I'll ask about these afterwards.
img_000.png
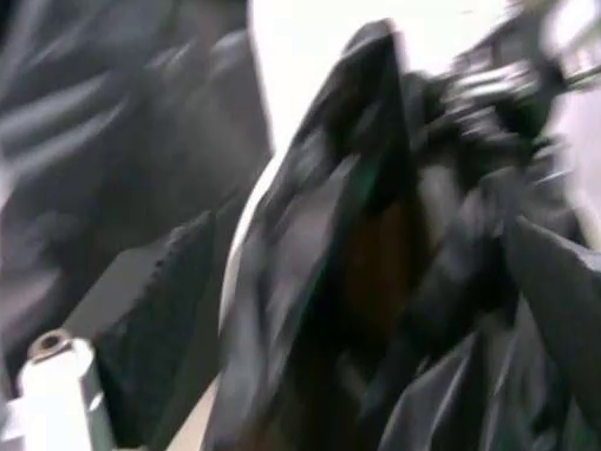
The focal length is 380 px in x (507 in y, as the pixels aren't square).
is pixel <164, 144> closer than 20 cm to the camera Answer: no
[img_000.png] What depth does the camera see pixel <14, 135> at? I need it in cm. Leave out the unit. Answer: 27.3
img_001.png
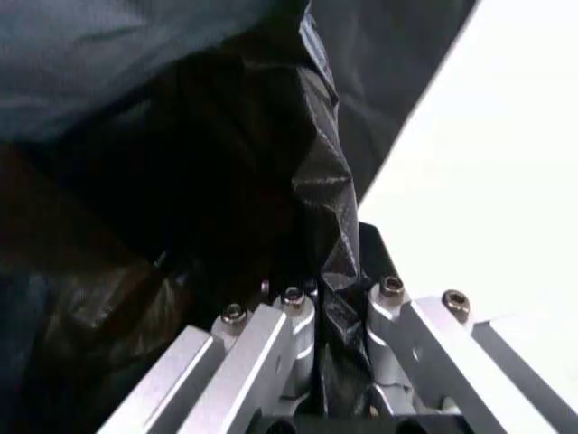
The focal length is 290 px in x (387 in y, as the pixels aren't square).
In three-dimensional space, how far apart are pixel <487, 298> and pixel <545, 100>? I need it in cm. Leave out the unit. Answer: 17.9
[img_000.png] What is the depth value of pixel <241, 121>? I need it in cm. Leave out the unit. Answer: 43.7
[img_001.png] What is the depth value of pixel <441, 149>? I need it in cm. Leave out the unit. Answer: 29.6
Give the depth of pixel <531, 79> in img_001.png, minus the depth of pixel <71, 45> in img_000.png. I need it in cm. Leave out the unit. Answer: -4.1
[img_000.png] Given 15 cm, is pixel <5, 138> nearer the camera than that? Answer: no
